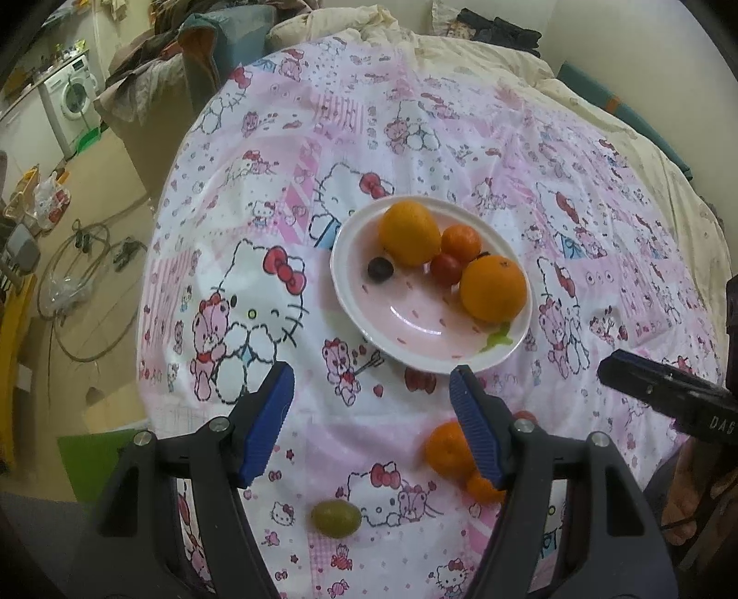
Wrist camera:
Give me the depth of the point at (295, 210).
10 inches

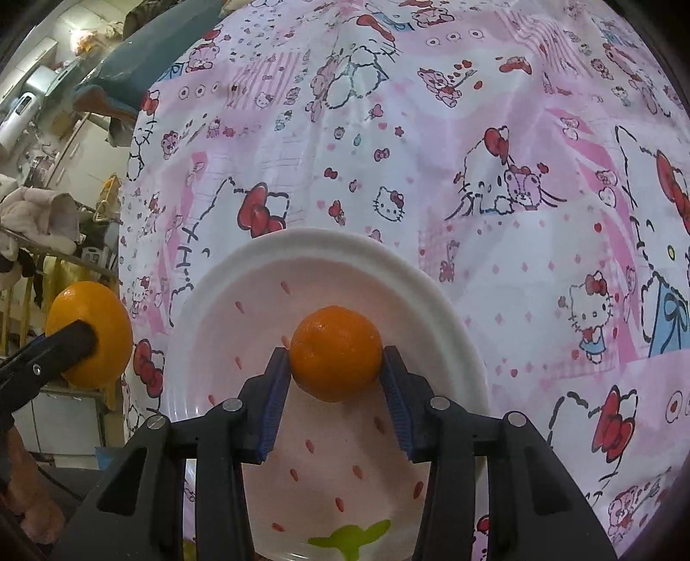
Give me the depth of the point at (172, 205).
8 inches

